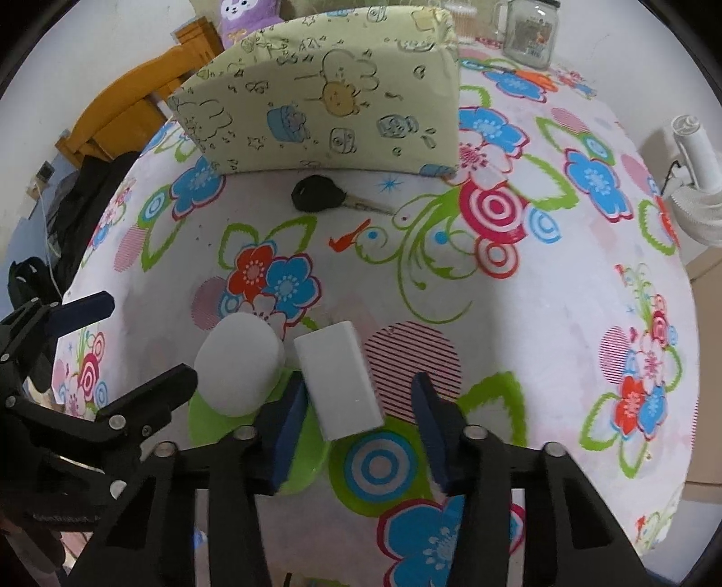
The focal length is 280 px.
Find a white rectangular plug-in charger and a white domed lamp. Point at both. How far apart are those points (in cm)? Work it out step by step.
White rectangular plug-in charger: at (339, 379), depth ≈ 10.7 cm
White domed lamp: at (238, 361), depth ≈ 12.7 cm
Difference across the image ≈ 5.1 cm
Depth difference = 12.7 − 10.7 = 2.0 cm
Total distance = √(difference across the image² + depth difference²) = √(5.1² + 2.0²) = 5.5 cm
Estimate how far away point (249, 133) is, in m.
0.155
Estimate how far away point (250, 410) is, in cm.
12.2
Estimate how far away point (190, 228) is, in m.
0.198
